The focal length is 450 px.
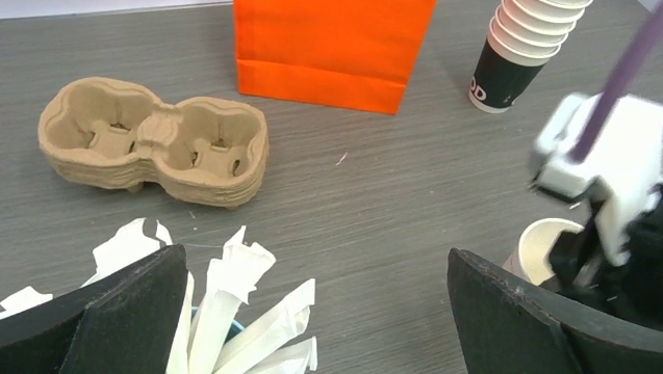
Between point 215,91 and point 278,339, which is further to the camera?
point 215,91

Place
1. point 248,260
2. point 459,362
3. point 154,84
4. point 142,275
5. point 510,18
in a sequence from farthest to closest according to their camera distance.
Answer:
point 154,84 > point 510,18 > point 459,362 > point 248,260 > point 142,275

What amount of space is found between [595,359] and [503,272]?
1.90 inches

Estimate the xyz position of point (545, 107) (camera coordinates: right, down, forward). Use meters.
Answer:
(0.306, -0.113, 0.649)

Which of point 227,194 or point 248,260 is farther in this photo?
point 227,194

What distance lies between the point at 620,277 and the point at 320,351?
0.263 meters

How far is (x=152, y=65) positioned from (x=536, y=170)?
0.531m

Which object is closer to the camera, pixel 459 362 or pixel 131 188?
pixel 459 362

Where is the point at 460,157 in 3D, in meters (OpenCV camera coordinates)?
(0.163, -0.037, 0.573)

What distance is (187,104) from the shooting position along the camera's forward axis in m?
0.458

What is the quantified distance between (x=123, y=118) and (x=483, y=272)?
0.451 meters

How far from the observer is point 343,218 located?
0.499m

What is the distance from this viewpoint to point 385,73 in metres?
0.547

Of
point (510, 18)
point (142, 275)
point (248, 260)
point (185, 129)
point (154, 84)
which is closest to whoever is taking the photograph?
point (142, 275)

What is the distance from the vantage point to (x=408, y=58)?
52.8 cm

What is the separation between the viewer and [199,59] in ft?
2.027

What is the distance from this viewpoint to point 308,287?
0.213 m

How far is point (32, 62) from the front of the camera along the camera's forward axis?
0.576 metres

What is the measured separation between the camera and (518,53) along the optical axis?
539 millimetres

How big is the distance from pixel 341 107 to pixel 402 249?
0.215m

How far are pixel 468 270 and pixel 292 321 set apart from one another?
0.107 m

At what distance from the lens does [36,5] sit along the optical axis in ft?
2.088

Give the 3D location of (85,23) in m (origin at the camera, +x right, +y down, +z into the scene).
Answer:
(-0.347, -0.231, 0.632)
